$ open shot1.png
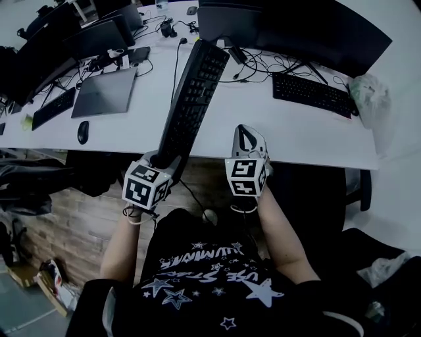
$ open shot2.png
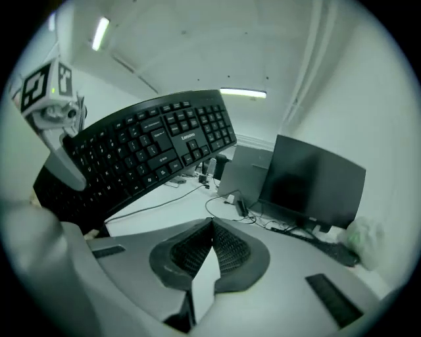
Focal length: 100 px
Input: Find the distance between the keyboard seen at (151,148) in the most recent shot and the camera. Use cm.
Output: About 13.4cm.
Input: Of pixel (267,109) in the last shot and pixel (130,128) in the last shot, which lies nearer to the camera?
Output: Pixel (130,128) in the last shot.
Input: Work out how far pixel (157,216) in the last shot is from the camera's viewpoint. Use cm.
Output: About 30.0cm.
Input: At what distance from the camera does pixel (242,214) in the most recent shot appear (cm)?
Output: About 46.7cm.
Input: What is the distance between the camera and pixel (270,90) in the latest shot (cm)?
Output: About 206.3cm.
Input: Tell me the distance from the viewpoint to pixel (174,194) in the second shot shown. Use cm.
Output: About 51.1cm.
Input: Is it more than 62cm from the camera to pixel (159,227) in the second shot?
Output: No.
